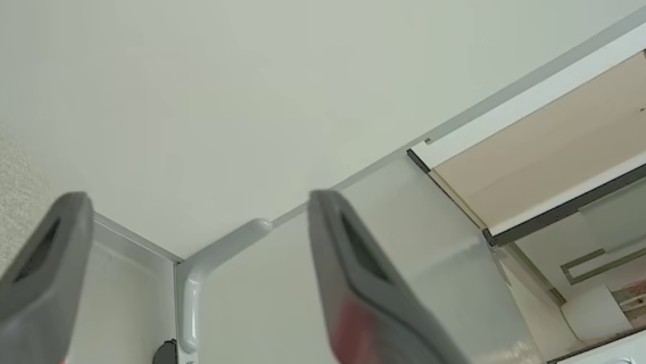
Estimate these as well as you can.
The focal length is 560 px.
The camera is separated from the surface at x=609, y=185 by 151.4in.
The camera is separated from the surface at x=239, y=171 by 30.6in.
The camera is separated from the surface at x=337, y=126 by 29.6in.
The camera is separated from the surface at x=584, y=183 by 149.6in.
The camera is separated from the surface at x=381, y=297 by 3.4in.
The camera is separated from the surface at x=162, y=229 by 33.1in.
